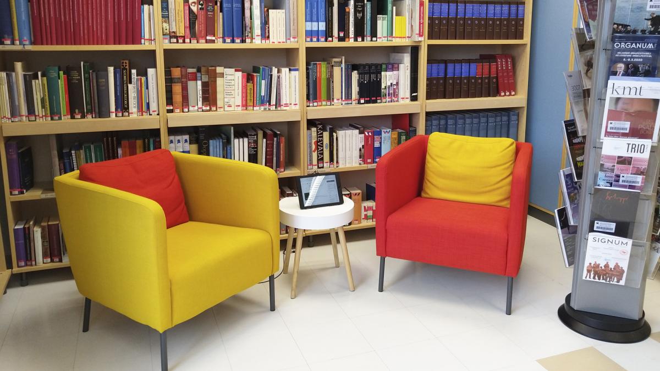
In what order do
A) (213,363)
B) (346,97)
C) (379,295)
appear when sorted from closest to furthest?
(213,363) < (379,295) < (346,97)

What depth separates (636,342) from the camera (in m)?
2.65

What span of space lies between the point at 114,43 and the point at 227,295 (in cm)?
151

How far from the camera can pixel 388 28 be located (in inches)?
147

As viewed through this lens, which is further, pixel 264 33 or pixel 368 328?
pixel 264 33

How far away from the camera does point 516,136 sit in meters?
4.18

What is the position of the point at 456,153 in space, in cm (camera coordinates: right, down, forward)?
(69, -17, 332)

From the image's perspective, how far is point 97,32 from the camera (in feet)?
10.3

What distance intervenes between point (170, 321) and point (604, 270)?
1.84m

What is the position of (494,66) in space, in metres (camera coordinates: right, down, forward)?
(1.11, -0.80, 4.07)

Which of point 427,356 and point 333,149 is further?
point 333,149

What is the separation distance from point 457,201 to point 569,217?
661mm

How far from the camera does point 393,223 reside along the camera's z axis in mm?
3033

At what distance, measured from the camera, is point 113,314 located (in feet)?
9.64

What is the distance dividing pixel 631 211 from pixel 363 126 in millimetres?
1932

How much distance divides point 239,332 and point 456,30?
2361 millimetres

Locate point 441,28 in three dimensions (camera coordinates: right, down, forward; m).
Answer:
(0.71, -1.00, 3.85)

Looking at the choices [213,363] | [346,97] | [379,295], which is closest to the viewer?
[213,363]

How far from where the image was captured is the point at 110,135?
3348 mm

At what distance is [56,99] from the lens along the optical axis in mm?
3141

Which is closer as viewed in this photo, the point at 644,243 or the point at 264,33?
the point at 644,243

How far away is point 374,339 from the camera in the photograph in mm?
2693

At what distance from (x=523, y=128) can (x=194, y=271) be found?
105 inches
